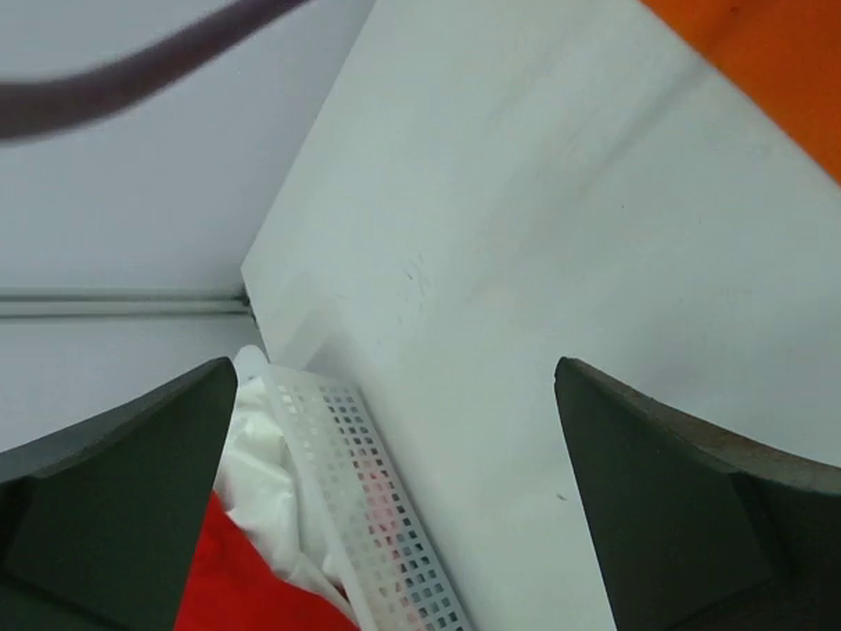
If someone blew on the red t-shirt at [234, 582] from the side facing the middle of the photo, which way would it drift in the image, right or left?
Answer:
Left.
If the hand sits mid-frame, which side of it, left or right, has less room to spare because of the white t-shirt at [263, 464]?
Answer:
Left.
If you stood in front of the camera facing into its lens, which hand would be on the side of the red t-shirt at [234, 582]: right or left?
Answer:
Right.
